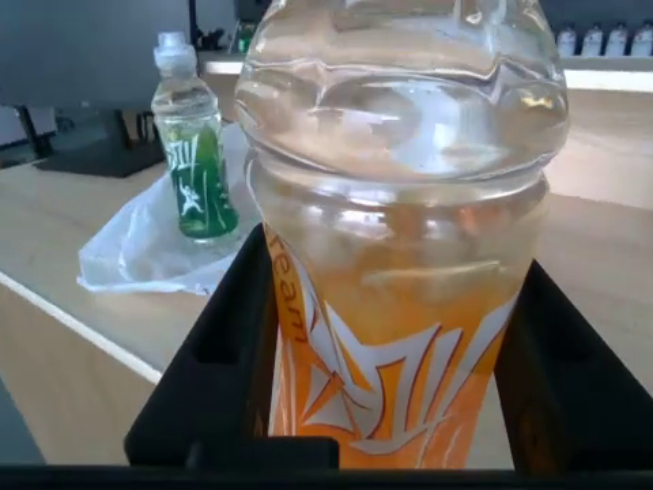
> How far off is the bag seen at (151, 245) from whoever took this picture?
About 554 mm.
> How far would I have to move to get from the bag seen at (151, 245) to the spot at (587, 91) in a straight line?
Roughly 587 mm in a straight line.
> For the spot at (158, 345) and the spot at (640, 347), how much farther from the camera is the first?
Estimated 57 mm.
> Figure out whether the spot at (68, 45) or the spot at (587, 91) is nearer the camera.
The nearer one is the spot at (587, 91).
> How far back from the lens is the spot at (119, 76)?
Approximately 913 mm.
